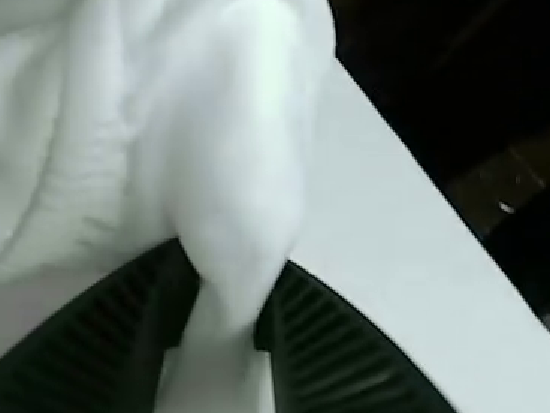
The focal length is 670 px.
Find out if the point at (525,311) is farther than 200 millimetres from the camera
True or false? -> True.
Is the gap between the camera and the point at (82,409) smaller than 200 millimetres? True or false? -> True.
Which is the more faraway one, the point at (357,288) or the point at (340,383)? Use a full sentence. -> Of the pair the point at (357,288) and the point at (340,383), the one farther out is the point at (357,288).
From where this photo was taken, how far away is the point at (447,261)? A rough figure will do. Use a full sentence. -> In this image, the depth of the point at (447,261) is roughly 474 millimetres.
